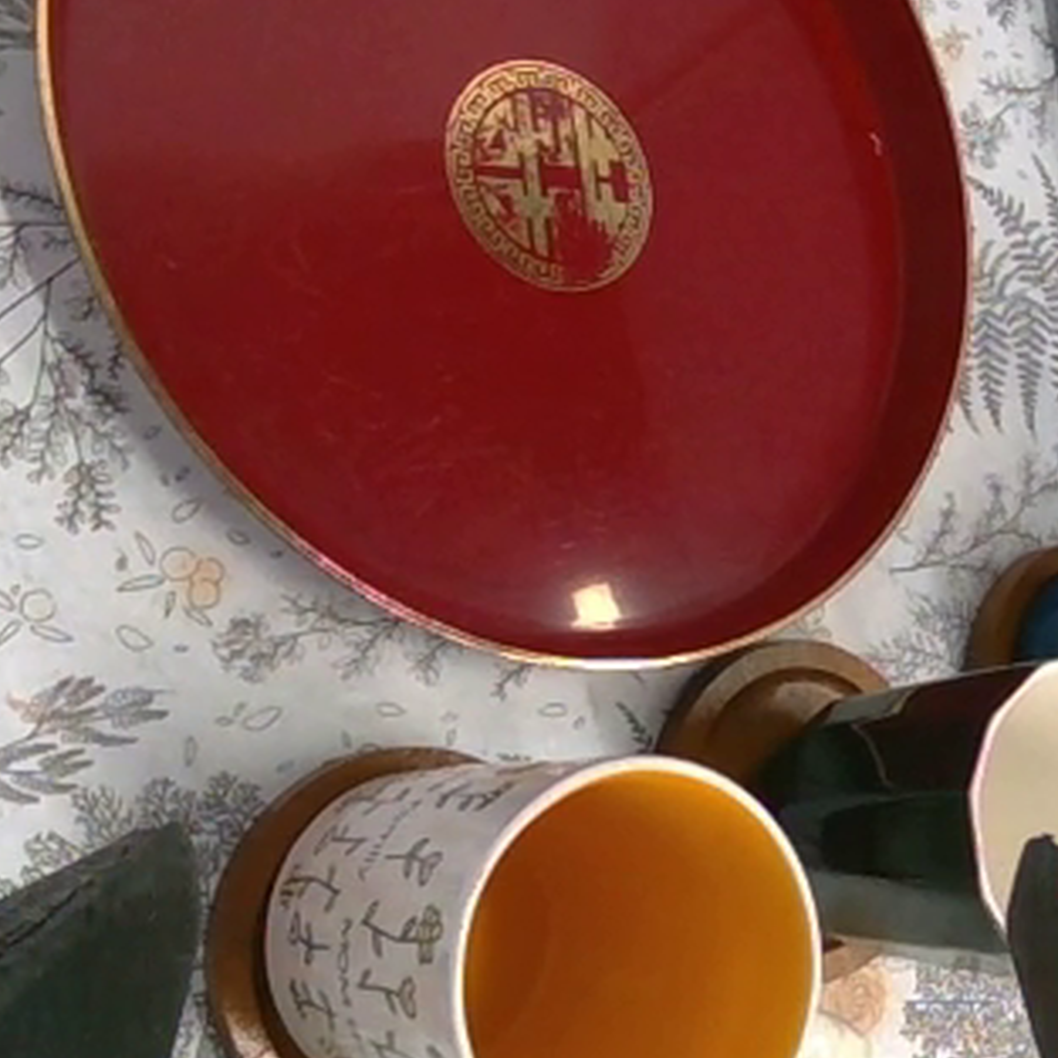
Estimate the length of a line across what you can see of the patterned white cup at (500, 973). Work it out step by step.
Physical size ≈ 13.2 cm
Endpoints: (268, 973), (816, 973)
Size in the image = 816 - 268 = 548 px
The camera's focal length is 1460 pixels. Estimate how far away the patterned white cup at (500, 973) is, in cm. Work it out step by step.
Depth = focal length · physical size / size in the image = 1460 · 13.2 / 548 = 35.2 cm
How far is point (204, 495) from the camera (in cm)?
38.0
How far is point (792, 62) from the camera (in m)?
0.490
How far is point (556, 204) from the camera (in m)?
0.437
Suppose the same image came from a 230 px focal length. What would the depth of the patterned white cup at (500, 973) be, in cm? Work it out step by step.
Depth = focal length · physical size / size in the image = 230 · 13.2 / 548 = 5.5 cm
